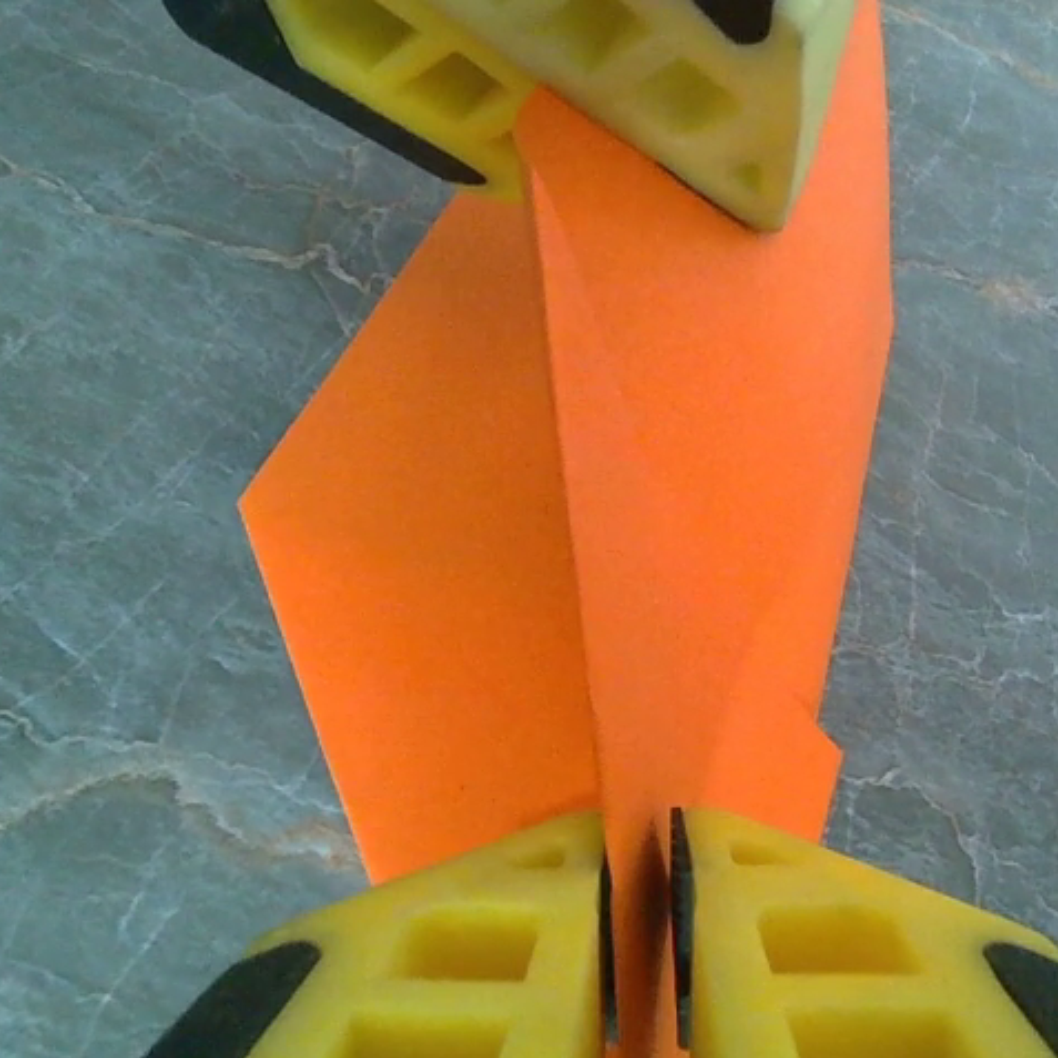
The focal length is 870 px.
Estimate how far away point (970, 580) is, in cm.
15.9
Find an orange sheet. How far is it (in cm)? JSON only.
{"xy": [682, 398], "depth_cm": 10.6}
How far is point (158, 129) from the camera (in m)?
0.17
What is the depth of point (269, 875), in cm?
11.0
